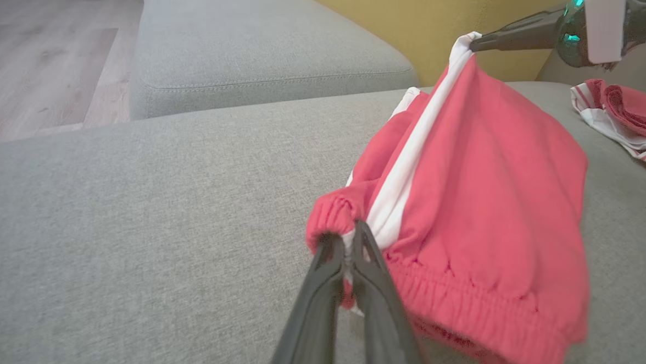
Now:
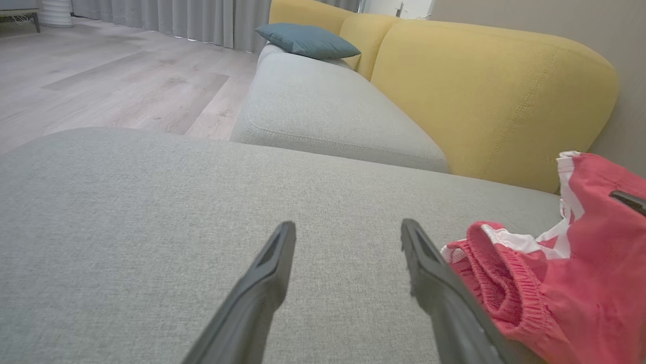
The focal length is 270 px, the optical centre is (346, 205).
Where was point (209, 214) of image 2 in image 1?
[85, 294]
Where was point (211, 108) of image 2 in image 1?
[107, 76]
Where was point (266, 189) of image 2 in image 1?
[182, 200]
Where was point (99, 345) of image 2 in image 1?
out of view
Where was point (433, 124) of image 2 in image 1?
[386, 25]
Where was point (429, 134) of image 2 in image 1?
[384, 40]
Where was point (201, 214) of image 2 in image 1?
[71, 298]
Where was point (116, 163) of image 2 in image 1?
out of view
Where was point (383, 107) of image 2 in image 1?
[319, 17]
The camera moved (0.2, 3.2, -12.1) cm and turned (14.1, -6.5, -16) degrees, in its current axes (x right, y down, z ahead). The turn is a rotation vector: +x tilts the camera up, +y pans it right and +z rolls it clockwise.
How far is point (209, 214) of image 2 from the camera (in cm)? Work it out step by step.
In image 1: (85, 294)
Lens distortion: too large to triangulate
Depth ≈ 25.5 cm
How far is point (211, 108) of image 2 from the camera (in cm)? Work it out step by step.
In image 1: (107, 76)
Lens distortion: too large to triangulate
Depth ≈ 145.9 cm
